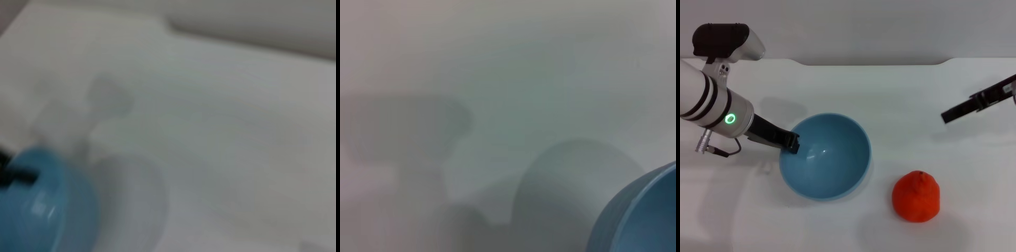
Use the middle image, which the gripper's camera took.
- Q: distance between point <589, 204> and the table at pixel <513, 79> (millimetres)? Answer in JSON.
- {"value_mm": 120}
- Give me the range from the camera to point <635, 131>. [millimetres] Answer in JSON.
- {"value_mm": 293}
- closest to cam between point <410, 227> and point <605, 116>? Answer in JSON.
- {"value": "point <410, 227>"}
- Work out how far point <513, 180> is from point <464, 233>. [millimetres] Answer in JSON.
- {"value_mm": 52}
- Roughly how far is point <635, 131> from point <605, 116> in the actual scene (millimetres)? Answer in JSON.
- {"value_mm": 31}
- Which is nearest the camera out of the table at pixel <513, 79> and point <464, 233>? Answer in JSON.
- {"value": "point <464, 233>"}
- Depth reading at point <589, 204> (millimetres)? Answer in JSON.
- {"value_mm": 253}
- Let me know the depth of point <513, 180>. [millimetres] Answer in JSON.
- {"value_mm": 242}
